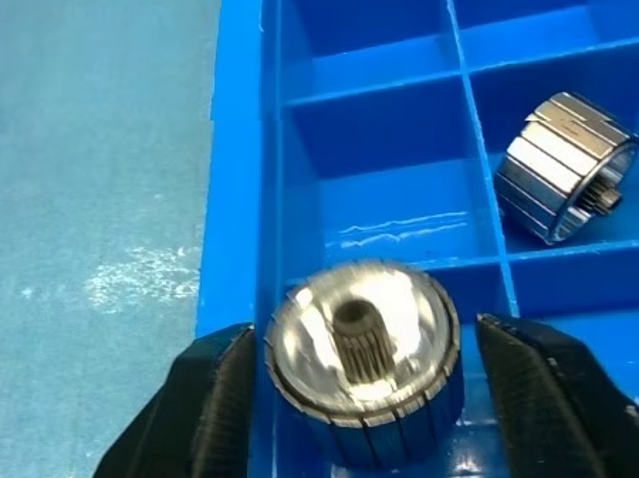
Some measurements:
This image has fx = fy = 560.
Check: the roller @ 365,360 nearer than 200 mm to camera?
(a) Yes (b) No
a
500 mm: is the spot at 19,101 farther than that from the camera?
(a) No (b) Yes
a
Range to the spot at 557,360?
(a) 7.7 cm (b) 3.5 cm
a
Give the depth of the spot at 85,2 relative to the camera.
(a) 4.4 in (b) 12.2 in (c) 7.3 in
b
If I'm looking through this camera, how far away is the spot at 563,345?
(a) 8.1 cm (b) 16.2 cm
a
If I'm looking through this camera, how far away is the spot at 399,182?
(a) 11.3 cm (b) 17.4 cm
b
